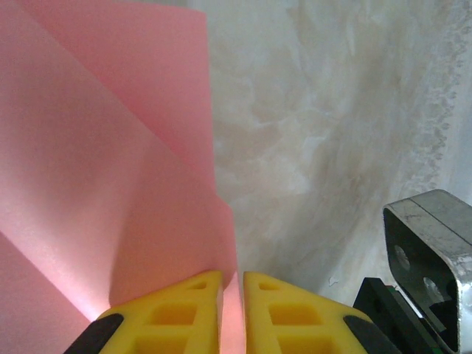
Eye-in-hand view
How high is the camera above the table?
75 millimeters.
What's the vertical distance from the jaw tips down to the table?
17 millimeters.
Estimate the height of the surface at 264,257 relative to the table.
0 millimeters.
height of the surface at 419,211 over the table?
52 millimeters.
